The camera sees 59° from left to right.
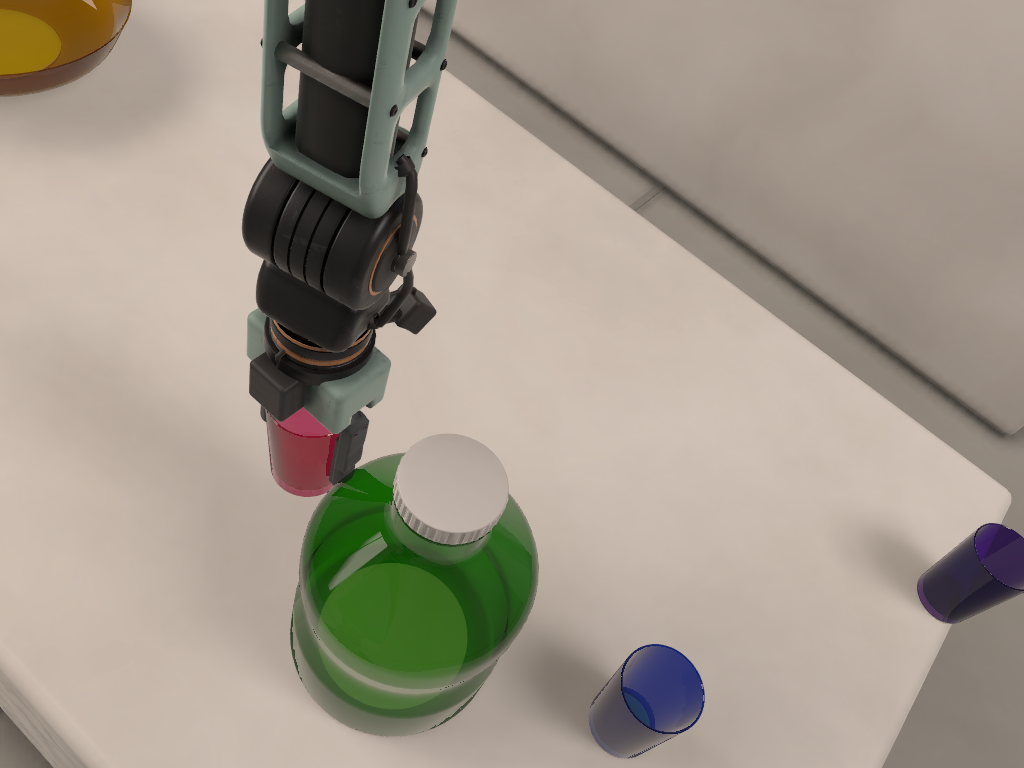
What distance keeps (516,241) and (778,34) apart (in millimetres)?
782

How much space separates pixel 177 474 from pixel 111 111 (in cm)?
48.2

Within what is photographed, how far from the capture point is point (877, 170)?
5.117 feet

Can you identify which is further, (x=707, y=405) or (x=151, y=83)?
(x=151, y=83)

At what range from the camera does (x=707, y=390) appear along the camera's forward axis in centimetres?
100.3

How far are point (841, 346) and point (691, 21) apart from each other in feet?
2.181

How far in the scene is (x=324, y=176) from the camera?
0.438 meters

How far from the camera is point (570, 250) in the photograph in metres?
1.079

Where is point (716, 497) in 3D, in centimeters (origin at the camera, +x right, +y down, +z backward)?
(20.9, 11.6, -92.0)

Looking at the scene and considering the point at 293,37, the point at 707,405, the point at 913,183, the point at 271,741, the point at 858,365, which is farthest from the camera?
the point at 858,365

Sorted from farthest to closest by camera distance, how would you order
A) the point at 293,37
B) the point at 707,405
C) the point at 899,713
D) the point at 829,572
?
the point at 707,405, the point at 829,572, the point at 899,713, the point at 293,37

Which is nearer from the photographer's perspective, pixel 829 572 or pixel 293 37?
pixel 293 37

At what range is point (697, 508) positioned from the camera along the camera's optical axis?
0.907 metres

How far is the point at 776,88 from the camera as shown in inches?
62.78

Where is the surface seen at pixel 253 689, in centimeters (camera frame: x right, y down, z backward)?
(-20.1, 23.8, -70.3)

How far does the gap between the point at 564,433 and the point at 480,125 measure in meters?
0.472

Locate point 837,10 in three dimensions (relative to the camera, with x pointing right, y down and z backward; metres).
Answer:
(0.526, -0.603, -1.458)

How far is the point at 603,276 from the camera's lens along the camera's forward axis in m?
1.067

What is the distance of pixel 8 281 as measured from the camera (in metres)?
0.862

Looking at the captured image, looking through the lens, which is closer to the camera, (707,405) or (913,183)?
(707,405)

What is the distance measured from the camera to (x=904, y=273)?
163.2cm

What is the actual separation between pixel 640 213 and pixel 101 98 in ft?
3.484

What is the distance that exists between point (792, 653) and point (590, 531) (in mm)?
217
